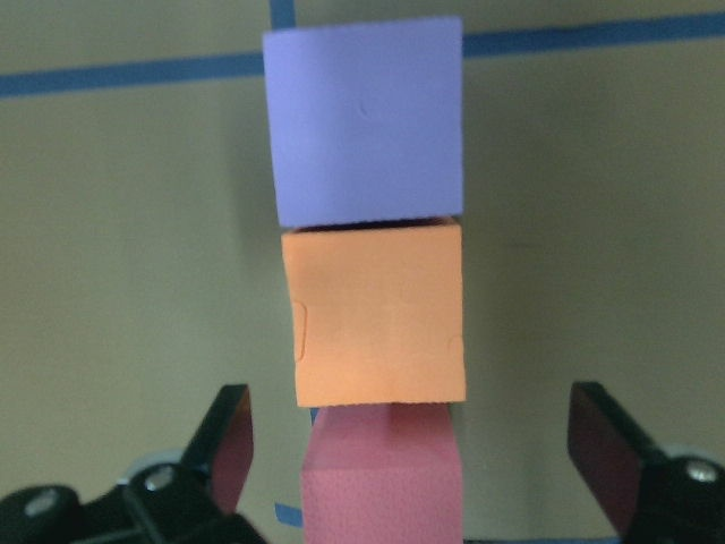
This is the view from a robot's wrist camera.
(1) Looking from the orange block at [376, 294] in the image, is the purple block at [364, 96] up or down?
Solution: Up
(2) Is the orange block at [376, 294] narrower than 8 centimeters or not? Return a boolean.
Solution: True
